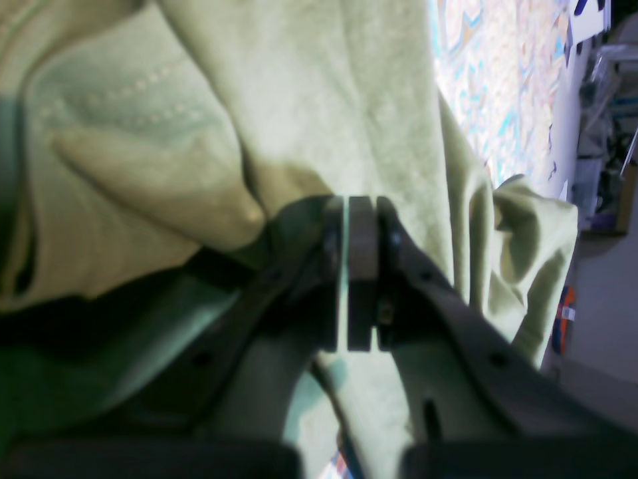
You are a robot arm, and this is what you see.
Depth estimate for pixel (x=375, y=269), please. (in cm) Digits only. 9
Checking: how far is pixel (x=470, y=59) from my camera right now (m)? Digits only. 0.23
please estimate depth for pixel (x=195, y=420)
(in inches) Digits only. 2
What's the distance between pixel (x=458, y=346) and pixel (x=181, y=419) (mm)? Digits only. 47
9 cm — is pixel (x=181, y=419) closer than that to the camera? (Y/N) Y
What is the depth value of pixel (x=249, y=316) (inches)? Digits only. 3
